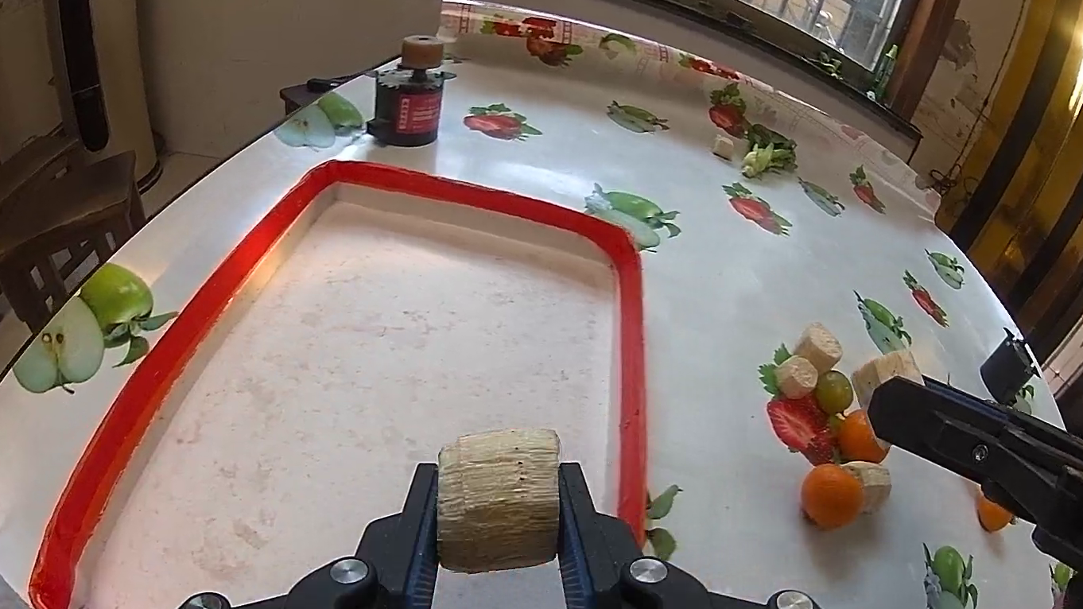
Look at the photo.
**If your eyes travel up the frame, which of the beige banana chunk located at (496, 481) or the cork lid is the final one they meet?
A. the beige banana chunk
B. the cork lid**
B

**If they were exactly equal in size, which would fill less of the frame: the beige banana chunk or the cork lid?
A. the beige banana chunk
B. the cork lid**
B

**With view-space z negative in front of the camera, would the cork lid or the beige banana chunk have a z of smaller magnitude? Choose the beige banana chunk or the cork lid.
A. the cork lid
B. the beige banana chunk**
B

